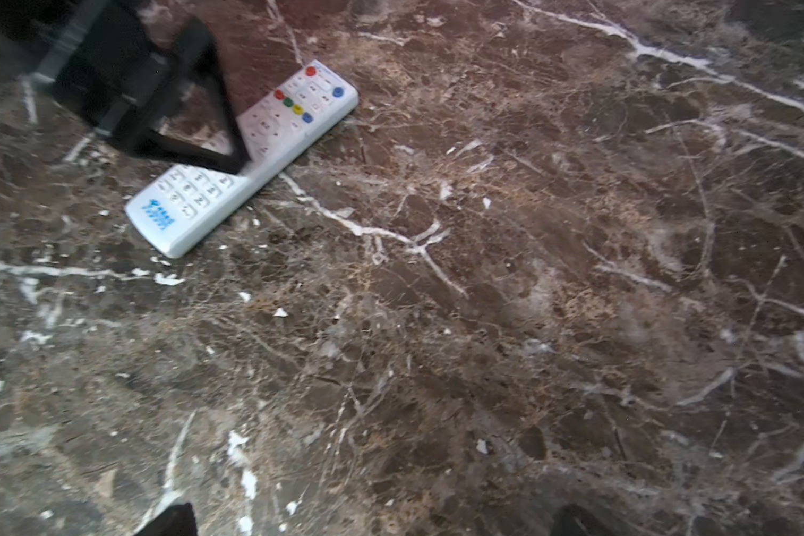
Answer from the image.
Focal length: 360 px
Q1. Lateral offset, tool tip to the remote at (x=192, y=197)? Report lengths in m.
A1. left 0.120 m

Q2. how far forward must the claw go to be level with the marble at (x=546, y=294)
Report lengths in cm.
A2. 15.7 cm

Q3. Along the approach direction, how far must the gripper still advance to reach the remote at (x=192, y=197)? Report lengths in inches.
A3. 7.7 in

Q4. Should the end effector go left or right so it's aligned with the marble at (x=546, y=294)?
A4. right

